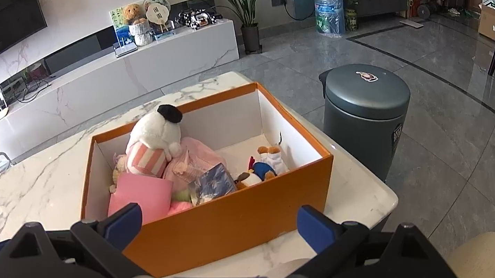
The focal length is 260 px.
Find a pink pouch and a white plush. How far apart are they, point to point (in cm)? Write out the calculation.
Pink pouch: pixel (181, 166), depth ≈ 35.2 cm
White plush: pixel (152, 129), depth ≈ 34.1 cm
Gap across the image ≈ 6.2 cm
Depth gap = 35.2 - 34.1 = 1.1 cm
Straight-line distance = √(gap across the image² + depth gap²) = √(6.2² + 1.1²) = 6.3 cm
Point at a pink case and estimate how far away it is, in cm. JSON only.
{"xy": [150, 192], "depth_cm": 29.8}
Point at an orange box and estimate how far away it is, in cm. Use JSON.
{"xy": [237, 120], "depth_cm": 45.0}
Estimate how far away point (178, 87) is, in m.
1.639
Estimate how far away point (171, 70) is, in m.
1.645
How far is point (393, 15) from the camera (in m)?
2.346
